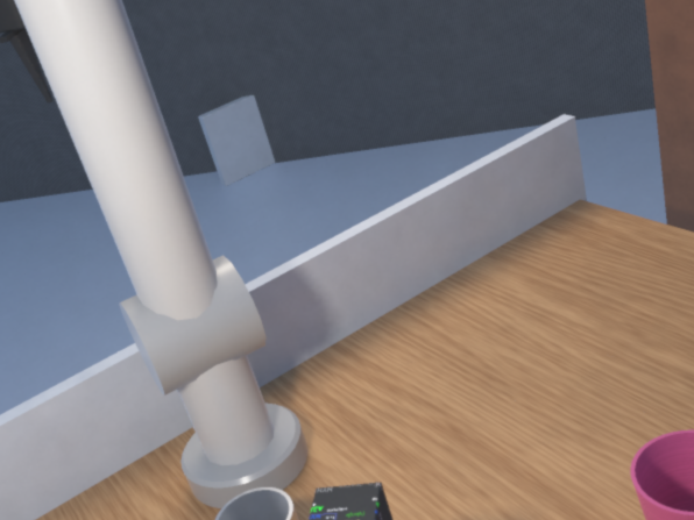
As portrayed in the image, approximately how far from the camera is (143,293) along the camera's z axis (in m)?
0.771

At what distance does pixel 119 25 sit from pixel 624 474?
1.803 feet

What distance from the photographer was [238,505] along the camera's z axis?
74.9cm

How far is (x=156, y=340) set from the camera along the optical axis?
0.768m

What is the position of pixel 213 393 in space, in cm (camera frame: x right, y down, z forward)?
(-12.2, 12.2, 81.9)

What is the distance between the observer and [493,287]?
1.083 metres

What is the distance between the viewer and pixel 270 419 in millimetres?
887

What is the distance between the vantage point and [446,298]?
1090 mm

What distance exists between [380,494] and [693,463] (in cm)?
26.0

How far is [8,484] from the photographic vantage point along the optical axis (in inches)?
35.12

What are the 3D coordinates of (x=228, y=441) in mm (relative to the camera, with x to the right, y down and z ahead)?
(-111, 171, 844)

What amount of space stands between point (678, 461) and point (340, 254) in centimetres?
47.0

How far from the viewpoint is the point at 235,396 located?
0.829m

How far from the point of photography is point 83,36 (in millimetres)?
642

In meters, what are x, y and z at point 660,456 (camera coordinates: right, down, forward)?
(0.234, 0.147, 0.669)
